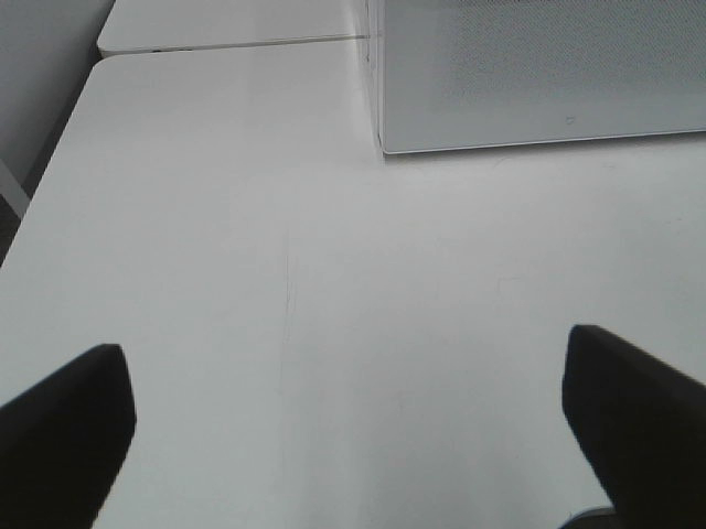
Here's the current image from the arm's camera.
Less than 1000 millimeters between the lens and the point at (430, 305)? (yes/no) Yes.
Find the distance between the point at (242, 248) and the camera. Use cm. 47.3 centimeters.
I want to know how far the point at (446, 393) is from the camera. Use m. 0.376 meters.
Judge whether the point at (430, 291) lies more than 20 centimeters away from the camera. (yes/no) Yes.
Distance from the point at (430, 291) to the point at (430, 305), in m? 0.014 meters.
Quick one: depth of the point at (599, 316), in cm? 41.0 centimeters.
